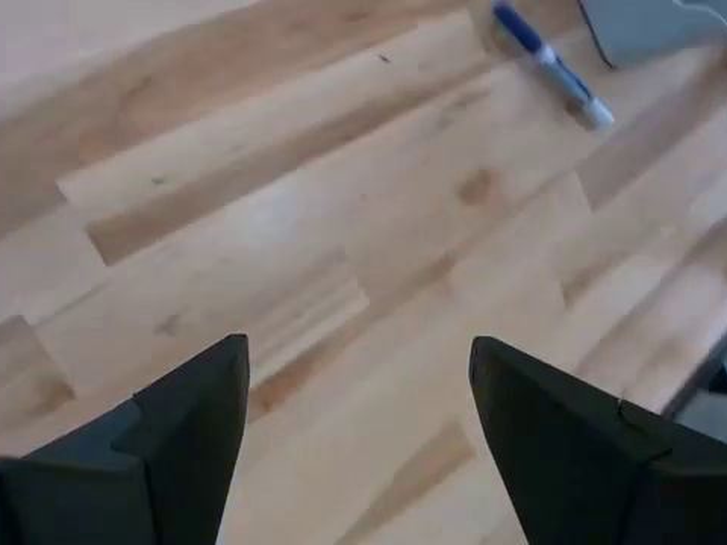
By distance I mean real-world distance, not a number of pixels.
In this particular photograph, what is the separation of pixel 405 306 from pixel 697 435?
23.5 centimetres

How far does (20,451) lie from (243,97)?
0.198 metres

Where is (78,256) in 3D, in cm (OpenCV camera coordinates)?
(-13.0, -0.7, 21.3)

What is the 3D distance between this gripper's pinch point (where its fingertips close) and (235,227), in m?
0.162

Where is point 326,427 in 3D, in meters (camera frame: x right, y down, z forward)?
(-0.021, 0.087, 0.274)

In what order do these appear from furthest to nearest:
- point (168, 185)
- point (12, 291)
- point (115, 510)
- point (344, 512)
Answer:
point (344, 512)
point (168, 185)
point (12, 291)
point (115, 510)

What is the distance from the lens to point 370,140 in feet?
0.961

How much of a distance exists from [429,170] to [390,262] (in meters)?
0.066

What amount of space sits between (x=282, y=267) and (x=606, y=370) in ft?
0.932

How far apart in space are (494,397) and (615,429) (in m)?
0.029

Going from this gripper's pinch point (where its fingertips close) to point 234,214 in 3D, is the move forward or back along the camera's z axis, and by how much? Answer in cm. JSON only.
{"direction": "forward", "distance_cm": 14.0}

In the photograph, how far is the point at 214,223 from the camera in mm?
245

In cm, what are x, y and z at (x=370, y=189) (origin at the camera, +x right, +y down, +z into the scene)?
(0.3, -4.9, 29.2)

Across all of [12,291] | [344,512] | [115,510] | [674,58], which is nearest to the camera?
[115,510]

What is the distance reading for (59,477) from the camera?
38mm

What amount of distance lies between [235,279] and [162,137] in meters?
0.078

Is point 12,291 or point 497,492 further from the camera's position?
point 497,492

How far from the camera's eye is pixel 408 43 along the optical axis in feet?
1.011

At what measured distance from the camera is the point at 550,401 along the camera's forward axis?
0.079 m

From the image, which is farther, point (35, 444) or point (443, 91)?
point (443, 91)

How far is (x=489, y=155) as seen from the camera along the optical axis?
34.1 centimetres

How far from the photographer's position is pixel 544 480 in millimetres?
81

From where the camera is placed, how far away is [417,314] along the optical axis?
30.8 cm

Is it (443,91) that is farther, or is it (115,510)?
(443,91)

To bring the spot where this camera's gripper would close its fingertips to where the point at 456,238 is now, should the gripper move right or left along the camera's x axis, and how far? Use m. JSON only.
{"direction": "right", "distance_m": 0.058}

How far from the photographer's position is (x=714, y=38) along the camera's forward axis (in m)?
0.360

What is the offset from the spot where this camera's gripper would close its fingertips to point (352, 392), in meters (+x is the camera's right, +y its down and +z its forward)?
(-0.008, 0.049, 0.174)
